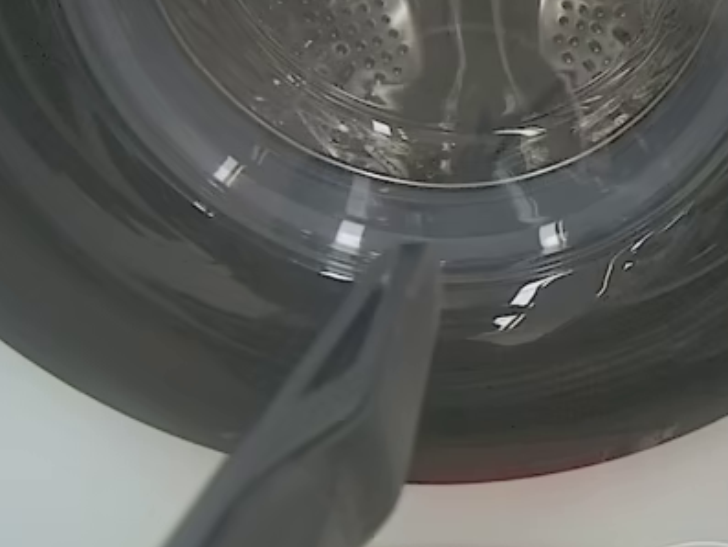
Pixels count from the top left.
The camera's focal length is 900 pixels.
<question>closer one? point (725, 265) / point (99, 489)</question>
<answer>point (725, 265)</answer>
<question>Guess how far point (156, 364) is from the lens. In cm, please.</question>
<answer>approx. 43.5cm</answer>
<question>How far does point (552, 270) lie from the point of view of this shot, in cm?</question>
<answer>approx. 42.7cm</answer>
<question>camera to point (336, 223) distance pls
In cm, please.</question>
<answer>approx. 44.6cm</answer>
